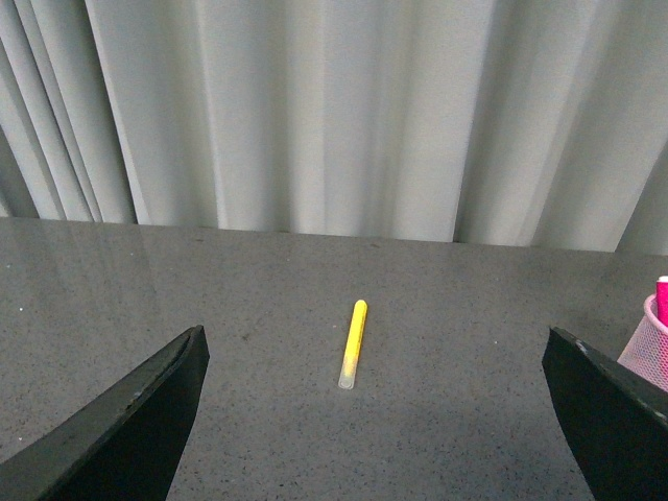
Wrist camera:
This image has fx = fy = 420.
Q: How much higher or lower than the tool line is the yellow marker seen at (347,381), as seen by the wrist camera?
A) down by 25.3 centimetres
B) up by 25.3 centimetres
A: A)
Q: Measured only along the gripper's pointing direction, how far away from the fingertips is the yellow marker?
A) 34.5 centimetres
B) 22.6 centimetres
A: B)
